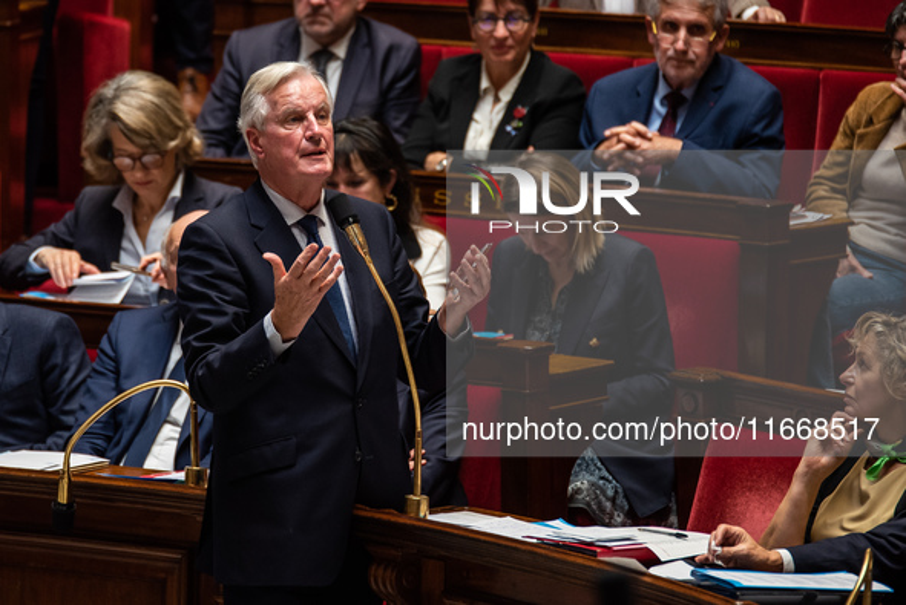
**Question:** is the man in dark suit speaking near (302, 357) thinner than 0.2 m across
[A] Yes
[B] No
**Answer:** B

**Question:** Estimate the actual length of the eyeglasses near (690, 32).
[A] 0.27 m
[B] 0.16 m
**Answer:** B

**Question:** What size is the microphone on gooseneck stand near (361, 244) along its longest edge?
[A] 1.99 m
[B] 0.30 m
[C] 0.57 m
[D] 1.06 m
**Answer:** C

